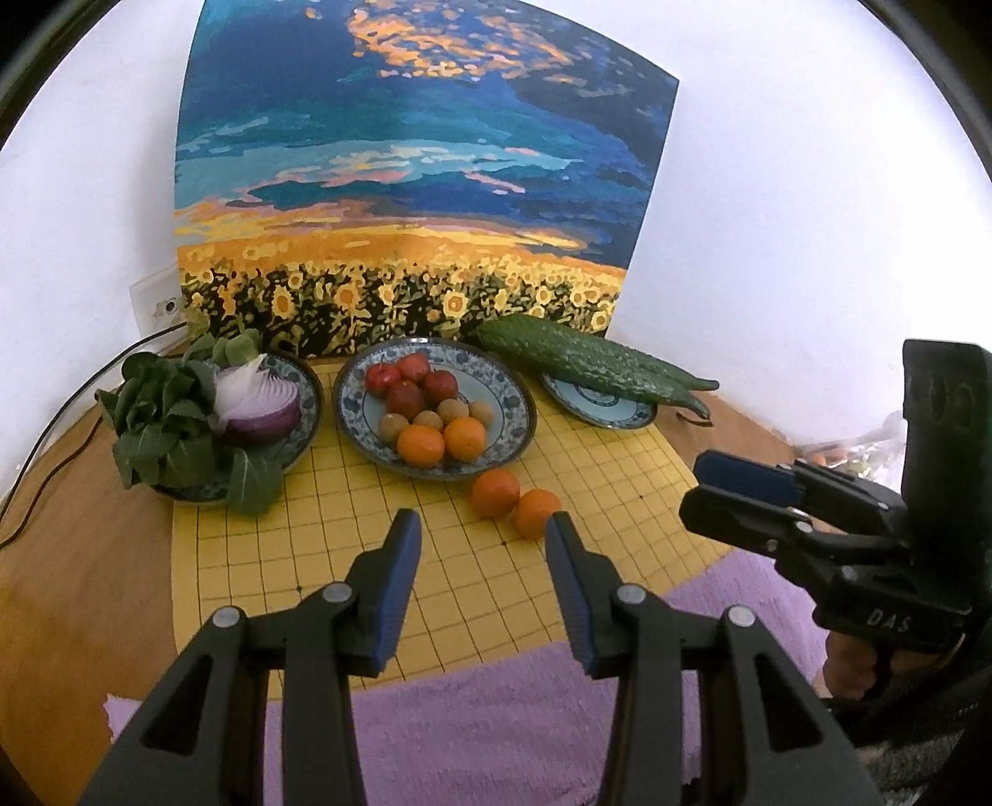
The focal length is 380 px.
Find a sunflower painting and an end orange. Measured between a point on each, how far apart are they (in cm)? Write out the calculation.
Sunflower painting: pixel (387, 169), depth ≈ 26.7 cm
End orange: pixel (535, 504), depth ≈ 25.2 cm
Gap across the image ≈ 29.7 cm
Depth gap = 26.7 - 25.2 = 1.5 cm
Distance = √(gap across the image² + depth gap²) = √(29.7² + 1.5²) = 29.7 cm
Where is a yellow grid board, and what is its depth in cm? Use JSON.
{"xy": [483, 602], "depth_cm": 22.5}
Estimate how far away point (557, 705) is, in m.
0.17
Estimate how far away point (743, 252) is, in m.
0.37
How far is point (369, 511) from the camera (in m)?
0.25
